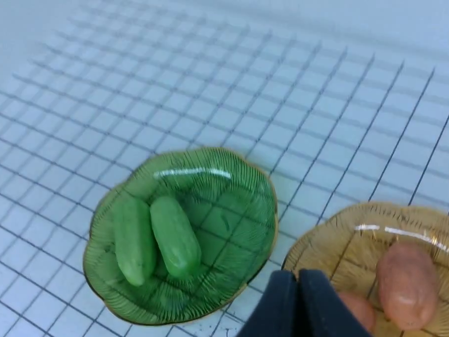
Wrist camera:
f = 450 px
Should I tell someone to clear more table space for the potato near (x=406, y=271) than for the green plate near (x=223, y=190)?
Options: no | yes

no

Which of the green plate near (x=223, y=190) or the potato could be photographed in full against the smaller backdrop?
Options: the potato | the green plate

the potato

